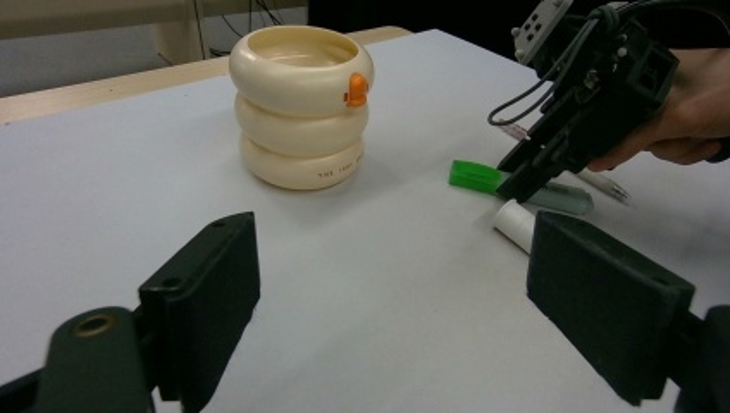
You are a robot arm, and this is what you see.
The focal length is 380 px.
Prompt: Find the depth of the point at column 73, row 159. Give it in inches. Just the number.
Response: 11.6

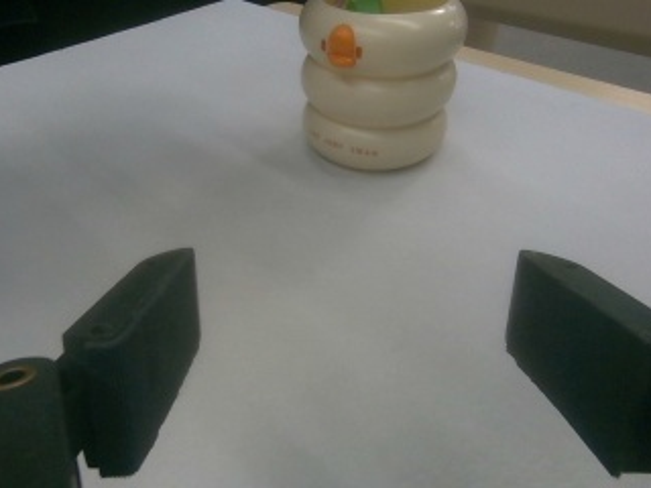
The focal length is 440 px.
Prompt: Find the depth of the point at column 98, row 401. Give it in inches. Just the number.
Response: 2.6

